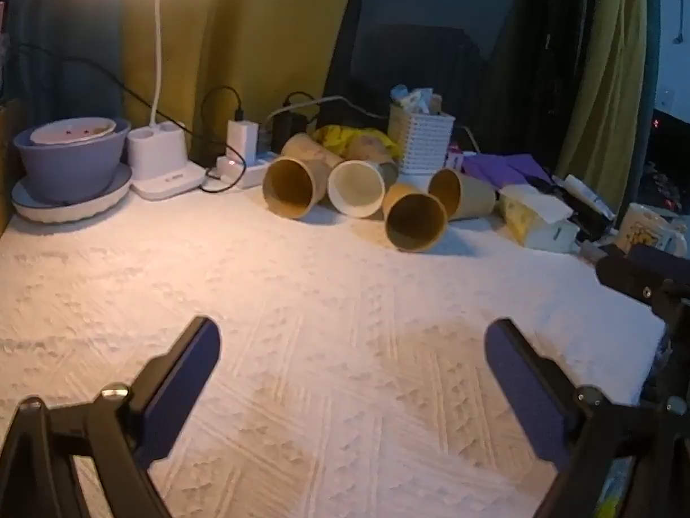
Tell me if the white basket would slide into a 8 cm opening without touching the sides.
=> No
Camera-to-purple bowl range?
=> Seen from the camera, the purple bowl lies at a depth of 29.0 cm.
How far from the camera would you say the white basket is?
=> The white basket sits 60.7 cm from the camera.
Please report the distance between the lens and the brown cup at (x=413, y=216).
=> From the viewpoint of this photo, the brown cup at (x=413, y=216) is 41.4 cm away.
